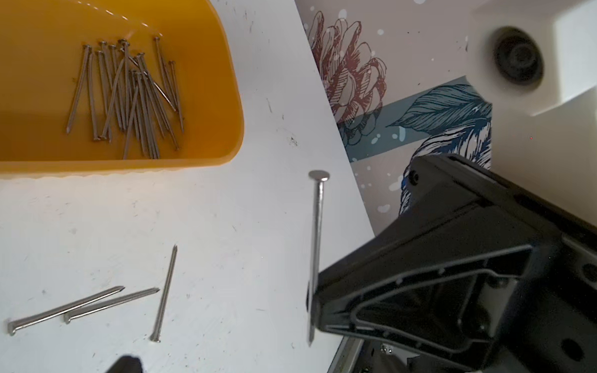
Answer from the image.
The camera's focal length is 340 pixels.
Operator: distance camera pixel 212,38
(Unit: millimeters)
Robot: 315
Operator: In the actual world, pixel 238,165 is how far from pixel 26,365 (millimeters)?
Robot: 259
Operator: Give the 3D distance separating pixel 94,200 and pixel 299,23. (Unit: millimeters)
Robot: 523
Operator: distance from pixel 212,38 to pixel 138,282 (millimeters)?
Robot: 217
